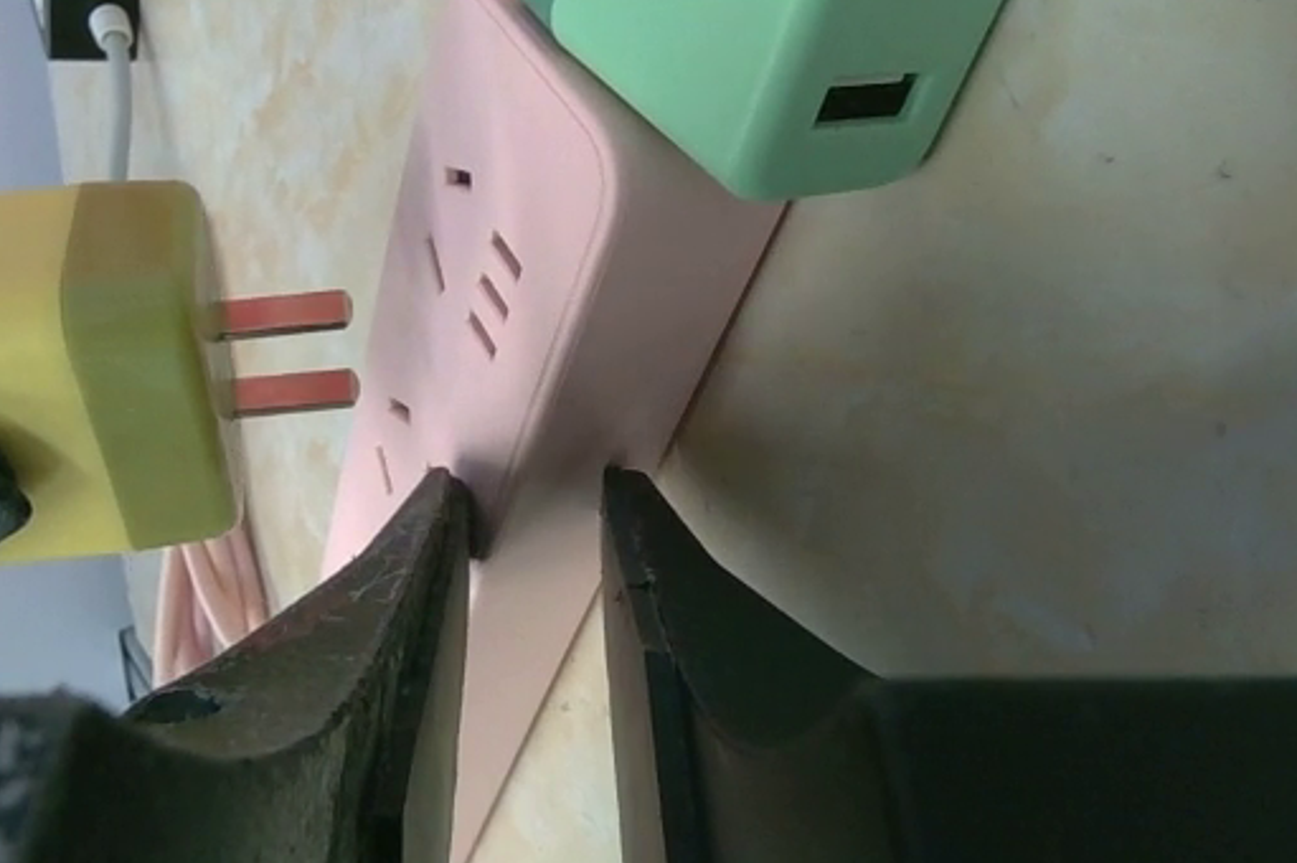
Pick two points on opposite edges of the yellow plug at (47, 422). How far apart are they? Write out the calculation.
Physical size: about 4.2 cm
Edge pixels: (24, 193), (61, 554)
Apparent size = sqrt((61 - 24)^2 + (554 - 193)^2) = 363 px
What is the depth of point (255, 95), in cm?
29.7
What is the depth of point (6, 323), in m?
0.108
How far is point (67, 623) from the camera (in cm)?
70.9
